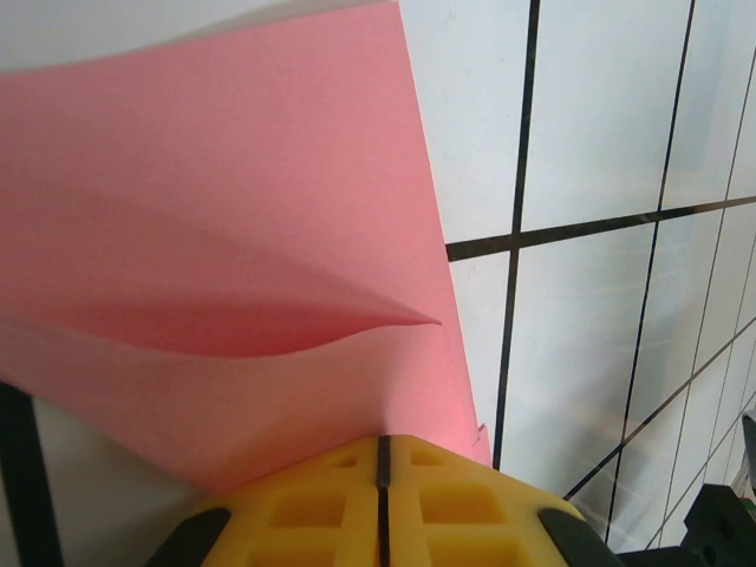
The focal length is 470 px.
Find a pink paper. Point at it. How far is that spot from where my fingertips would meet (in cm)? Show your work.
Where the fingertips would meet: pixel (382, 456), depth: about 9.4 cm
Pink paper: pixel (225, 213), depth: about 6.3 cm
Forward = object depth - fingertip depth = 6.3 - 9.4 = -3.1 cm
Right of the fingertips: about -2.2 cm
Down from the fingertips: about -4.4 cm
Straight-line distance = sqrt(forward^2 + right^2 + down^2) = sqrt((-3.1)^2 + (-2.2)^2 + (-4.4)^2) = 5.8 cm
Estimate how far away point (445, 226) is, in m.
0.10
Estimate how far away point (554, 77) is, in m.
0.11
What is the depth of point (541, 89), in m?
0.11
